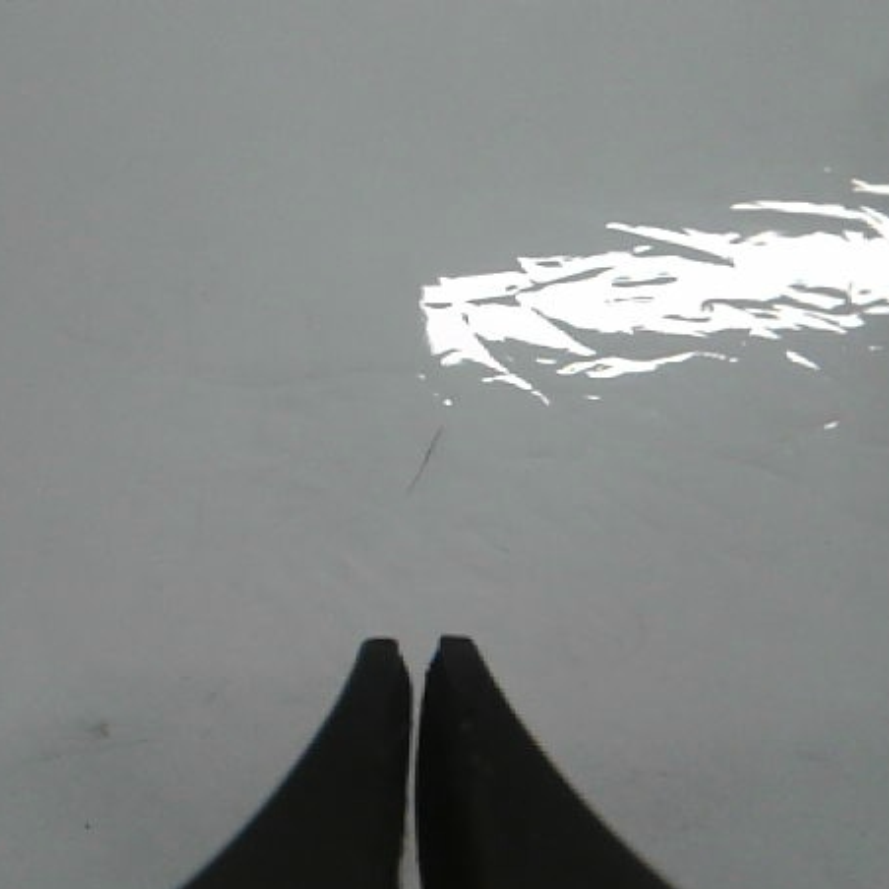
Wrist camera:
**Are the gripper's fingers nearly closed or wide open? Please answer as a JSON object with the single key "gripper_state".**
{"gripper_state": "nearly closed"}

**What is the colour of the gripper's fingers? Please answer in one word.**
Black

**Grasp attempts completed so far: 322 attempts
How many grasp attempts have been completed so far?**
322 attempts

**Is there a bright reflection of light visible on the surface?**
Yes, a bright reflection is visible on the surface.

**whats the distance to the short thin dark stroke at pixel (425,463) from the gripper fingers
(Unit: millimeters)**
101 millimeters

